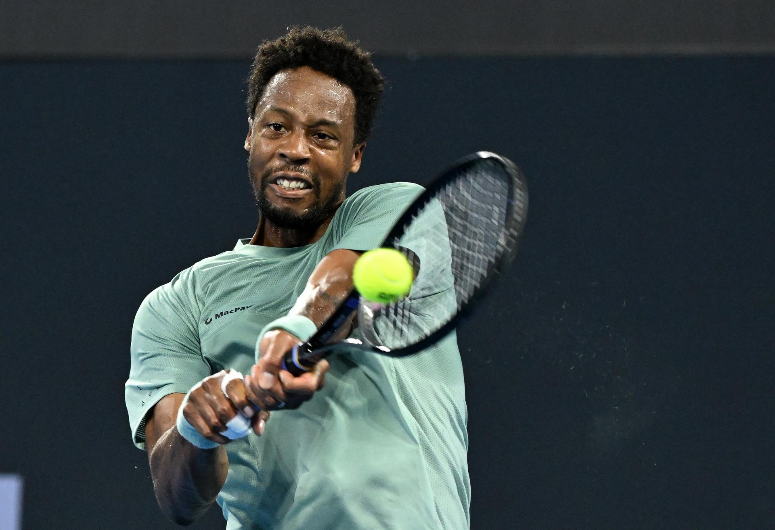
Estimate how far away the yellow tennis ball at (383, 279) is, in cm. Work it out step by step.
Endpoints: (352, 276), (414, 276)
True span: about 7.3 cm
Span in the image = 414 - 352 = 62 px
Focal length: about 9220 px
Depth = focal length * true span / span in the image = 9220 * 7.3 / 62 = 1085.6 cm
